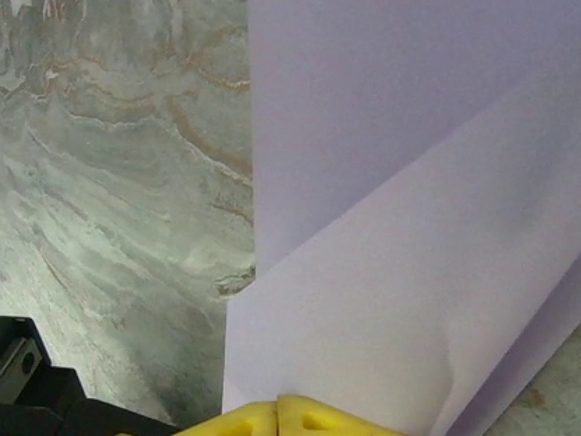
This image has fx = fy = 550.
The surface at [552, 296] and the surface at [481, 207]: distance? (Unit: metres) around 0.016 metres
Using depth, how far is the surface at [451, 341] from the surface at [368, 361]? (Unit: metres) around 0.017 metres
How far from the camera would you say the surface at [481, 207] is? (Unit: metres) around 0.081 metres
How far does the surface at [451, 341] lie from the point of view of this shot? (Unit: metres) around 0.088 metres
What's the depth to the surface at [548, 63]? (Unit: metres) around 0.072 metres
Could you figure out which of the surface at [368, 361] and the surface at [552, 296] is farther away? the surface at [368, 361]
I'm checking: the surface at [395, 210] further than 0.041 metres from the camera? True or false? true
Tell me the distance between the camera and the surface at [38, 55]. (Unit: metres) around 0.195 metres
